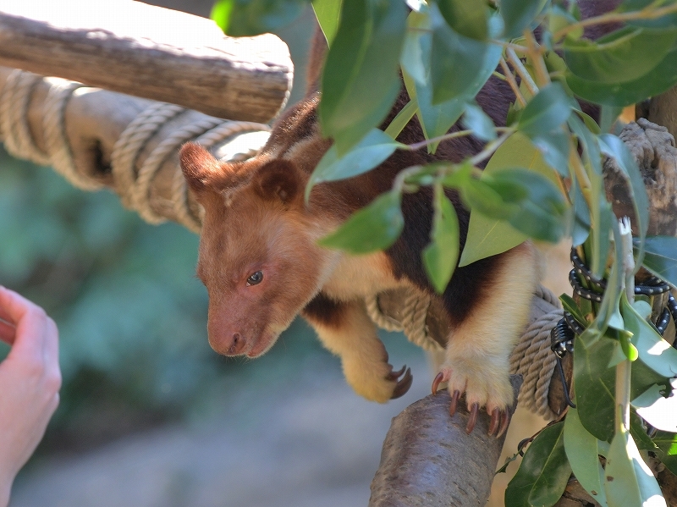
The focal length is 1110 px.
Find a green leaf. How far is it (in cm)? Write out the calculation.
Pixel: (494, 228)
Endpoints: (470, 263), (526, 138)
Span in the image = √((526 − 470)² + (263 − 138)²) = 137 px
Physical span ≈ 10.0 cm
Depth = focal length × physical span ÷ span in the image = 1110 × 10.0 ÷ 137 = 81.0 cm
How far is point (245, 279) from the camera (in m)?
1.081
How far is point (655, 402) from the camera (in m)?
0.816
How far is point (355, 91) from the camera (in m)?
0.618
